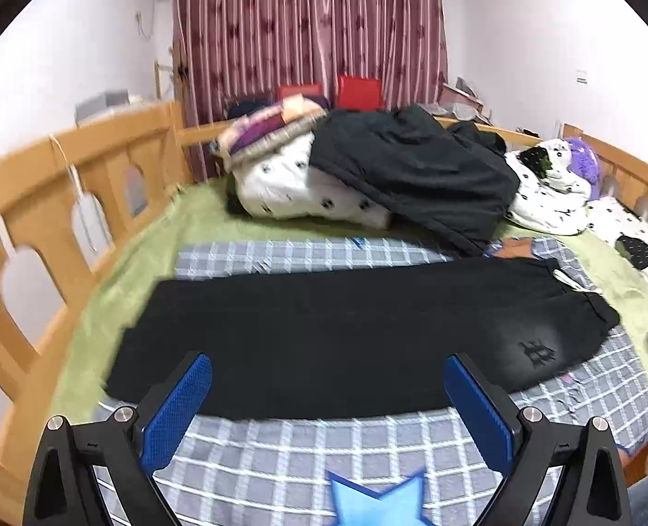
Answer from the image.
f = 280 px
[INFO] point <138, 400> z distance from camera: 289 mm.
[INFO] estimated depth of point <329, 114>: 611 mm.
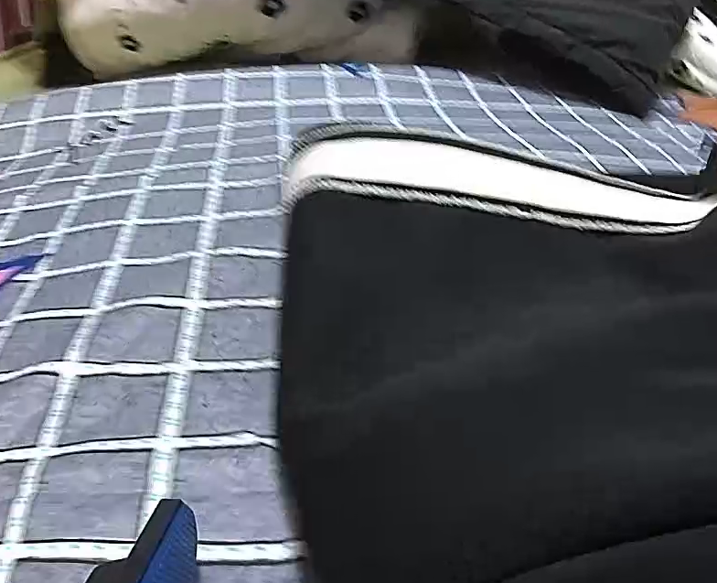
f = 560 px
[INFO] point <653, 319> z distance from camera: 154 mm.
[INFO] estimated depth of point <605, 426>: 115 mm.
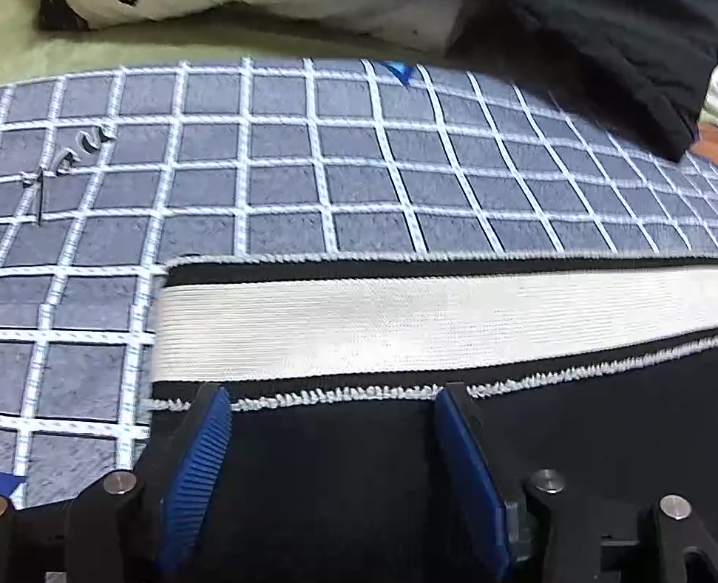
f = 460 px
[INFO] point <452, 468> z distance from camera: 97 mm.
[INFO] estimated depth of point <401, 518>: 101 mm.
